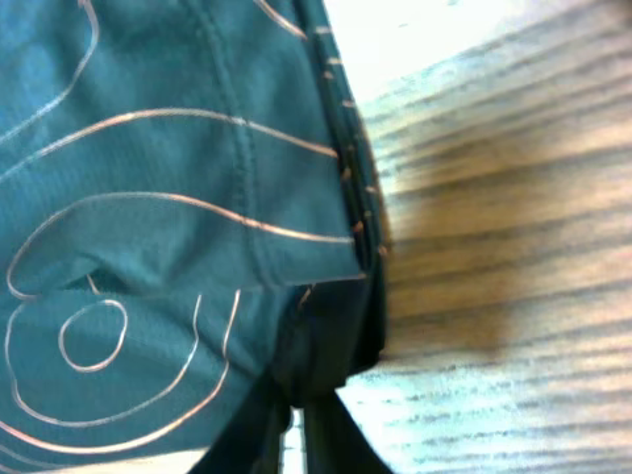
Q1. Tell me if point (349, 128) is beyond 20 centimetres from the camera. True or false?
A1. false

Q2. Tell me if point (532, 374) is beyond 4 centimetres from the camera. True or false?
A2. true

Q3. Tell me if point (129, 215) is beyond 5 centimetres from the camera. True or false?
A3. true

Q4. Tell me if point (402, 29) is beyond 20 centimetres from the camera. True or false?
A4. false

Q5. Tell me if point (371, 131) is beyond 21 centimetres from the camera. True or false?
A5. false

